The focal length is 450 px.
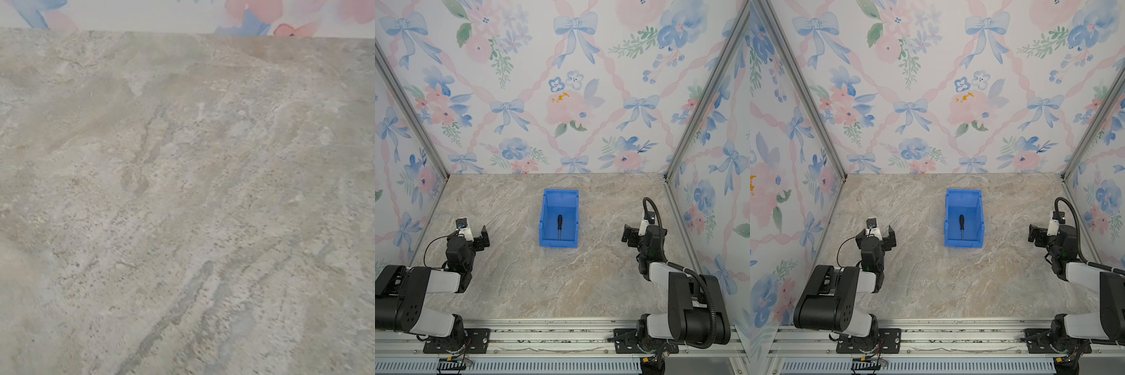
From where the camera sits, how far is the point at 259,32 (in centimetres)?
47.7

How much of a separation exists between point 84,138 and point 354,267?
178 millimetres

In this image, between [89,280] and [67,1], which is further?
[67,1]

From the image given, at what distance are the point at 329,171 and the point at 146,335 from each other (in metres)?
0.168

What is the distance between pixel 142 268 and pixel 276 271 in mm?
70

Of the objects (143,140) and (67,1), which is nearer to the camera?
(143,140)

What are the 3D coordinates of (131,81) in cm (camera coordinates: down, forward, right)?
(-8.2, 37.6, -4.9)

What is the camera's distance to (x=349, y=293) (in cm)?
25.7

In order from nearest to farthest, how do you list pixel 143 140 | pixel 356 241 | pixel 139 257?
pixel 139 257, pixel 356 241, pixel 143 140

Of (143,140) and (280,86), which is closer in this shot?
(143,140)

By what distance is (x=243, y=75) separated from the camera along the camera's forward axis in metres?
0.401

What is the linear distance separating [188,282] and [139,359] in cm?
4.9

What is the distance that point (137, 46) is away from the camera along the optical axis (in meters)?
0.419

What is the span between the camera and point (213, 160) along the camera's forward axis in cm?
31.8

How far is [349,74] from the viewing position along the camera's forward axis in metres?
0.419

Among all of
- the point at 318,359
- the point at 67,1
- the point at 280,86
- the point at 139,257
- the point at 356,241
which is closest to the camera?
the point at 318,359

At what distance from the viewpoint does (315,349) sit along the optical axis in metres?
0.231

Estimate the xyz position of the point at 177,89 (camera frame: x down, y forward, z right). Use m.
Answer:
(-0.073, 0.375, -0.012)

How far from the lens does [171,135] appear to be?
13.07 inches

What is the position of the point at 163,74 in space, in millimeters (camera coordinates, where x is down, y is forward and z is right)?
(-88, 388, -24)

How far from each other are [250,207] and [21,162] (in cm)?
14.8

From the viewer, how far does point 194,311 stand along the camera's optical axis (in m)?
0.232

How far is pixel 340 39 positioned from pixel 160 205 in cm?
27.2
